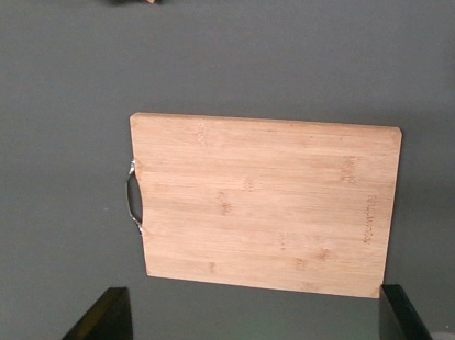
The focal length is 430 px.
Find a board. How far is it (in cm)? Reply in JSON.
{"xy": [262, 203], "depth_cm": 54.4}
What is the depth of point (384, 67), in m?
0.482
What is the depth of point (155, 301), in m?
0.629
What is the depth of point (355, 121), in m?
0.505
